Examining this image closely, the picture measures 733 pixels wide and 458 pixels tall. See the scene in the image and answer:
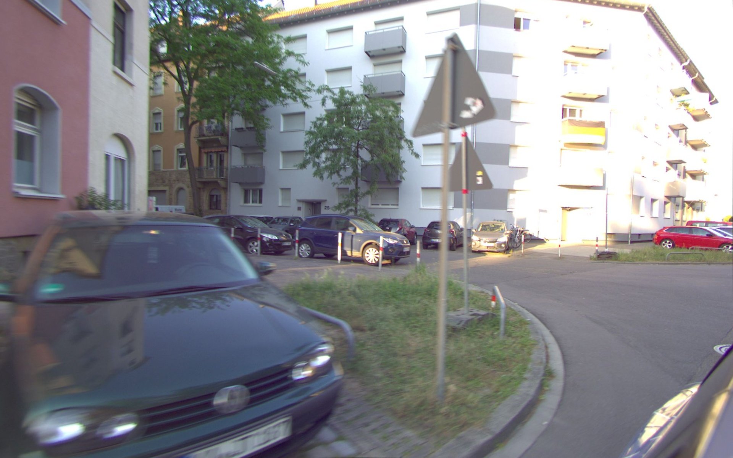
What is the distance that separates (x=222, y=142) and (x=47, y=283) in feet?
103

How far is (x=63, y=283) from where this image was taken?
7.82ft

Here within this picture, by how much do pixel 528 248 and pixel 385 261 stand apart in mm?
10070

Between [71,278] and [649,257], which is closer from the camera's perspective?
[71,278]

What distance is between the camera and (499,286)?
857 cm

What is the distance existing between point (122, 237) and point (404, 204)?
23.3 meters

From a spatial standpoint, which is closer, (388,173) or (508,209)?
(388,173)

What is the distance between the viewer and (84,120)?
8878 mm

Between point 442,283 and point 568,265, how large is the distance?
8.14 meters

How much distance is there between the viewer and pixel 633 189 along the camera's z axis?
84.4ft

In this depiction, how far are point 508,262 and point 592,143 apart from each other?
16.7 m

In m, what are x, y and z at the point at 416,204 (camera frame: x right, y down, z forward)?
(3.64, -1.31, 25.28)

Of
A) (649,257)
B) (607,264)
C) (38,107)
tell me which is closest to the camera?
(38,107)

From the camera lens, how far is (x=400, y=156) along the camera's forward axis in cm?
2202

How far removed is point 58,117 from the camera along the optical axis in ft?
26.2

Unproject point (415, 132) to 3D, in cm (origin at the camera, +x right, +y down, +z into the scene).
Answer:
(46, -76, 322)

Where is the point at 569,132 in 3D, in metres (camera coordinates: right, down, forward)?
(13.08, -5.60, 23.89)

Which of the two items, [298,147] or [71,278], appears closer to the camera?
[71,278]

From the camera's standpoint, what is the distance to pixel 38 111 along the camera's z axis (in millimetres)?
7892

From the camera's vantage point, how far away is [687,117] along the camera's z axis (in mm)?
30271

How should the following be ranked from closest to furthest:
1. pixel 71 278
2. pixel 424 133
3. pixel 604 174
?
pixel 71 278, pixel 424 133, pixel 604 174

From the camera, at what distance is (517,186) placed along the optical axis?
24.9m

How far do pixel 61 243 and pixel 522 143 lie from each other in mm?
26001
